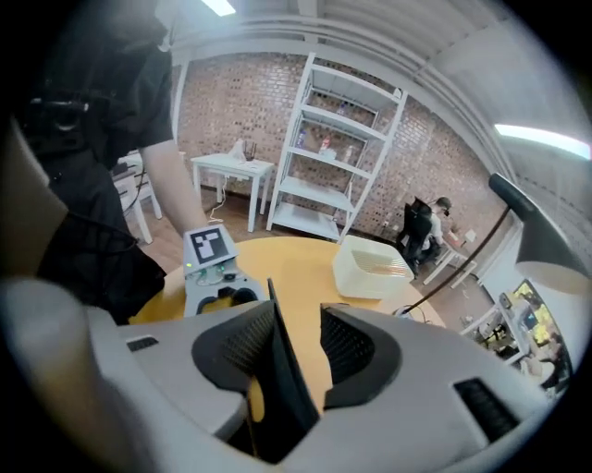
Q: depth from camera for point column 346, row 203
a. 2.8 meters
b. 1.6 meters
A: b
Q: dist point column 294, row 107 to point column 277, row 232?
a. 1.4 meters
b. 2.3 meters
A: a
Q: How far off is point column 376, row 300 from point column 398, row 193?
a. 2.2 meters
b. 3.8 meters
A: a
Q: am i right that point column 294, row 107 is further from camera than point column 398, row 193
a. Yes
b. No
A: b
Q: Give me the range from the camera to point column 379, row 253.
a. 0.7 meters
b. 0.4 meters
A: b
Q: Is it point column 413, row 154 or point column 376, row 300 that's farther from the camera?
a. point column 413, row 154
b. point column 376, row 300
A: a
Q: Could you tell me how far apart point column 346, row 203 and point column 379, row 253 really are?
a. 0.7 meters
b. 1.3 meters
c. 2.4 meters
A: b
